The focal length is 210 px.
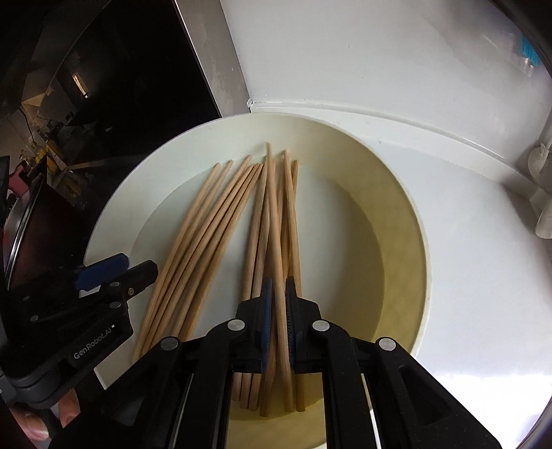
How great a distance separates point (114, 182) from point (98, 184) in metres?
0.078

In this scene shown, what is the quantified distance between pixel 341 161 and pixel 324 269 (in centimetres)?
9.5

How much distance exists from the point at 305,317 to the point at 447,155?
0.304m

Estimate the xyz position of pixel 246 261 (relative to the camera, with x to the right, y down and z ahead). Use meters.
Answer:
(-0.025, 0.022, 0.172)

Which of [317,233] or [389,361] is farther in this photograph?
[317,233]

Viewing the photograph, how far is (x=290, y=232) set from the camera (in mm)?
173

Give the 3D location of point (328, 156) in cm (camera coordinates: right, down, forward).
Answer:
(4.7, -7.3, 18.3)

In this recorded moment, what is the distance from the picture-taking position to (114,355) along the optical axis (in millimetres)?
124

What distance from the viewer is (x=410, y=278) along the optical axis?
0.111 metres

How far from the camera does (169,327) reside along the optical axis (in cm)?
15.6

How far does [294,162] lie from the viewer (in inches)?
8.40

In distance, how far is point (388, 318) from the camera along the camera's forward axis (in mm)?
123

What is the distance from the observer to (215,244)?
184mm

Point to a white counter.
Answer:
(466, 276)

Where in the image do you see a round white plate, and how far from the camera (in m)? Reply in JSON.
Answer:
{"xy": [411, 216], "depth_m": 0.114}

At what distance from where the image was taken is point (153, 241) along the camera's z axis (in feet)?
0.671

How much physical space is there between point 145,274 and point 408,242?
0.181 m

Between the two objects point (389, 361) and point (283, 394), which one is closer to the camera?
point (389, 361)

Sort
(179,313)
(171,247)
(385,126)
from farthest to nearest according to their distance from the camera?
1. (385,126)
2. (171,247)
3. (179,313)
